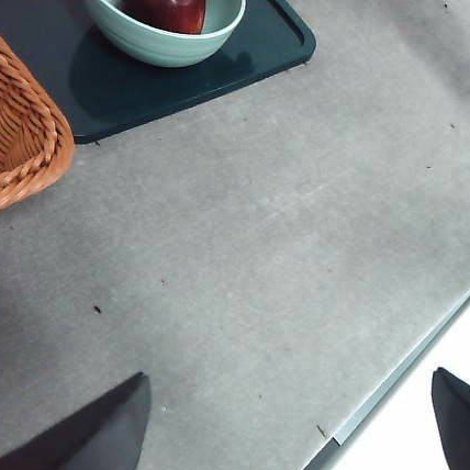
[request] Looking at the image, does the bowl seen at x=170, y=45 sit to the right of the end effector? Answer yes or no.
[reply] no
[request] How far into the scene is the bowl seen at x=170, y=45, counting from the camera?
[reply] 341 mm.
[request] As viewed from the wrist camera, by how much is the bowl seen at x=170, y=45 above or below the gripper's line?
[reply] Jog 91 mm up.
